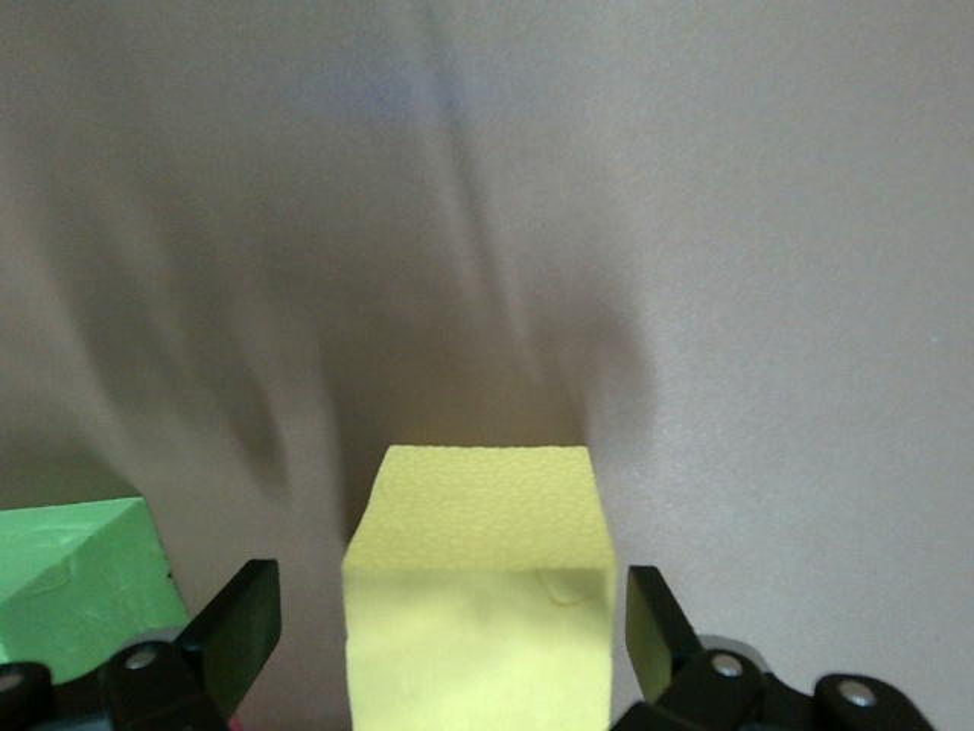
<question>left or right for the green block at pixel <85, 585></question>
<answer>left</answer>
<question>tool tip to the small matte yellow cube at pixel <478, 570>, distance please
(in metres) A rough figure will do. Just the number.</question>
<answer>0.05</answer>
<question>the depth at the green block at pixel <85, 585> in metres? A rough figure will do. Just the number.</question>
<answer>0.16</answer>
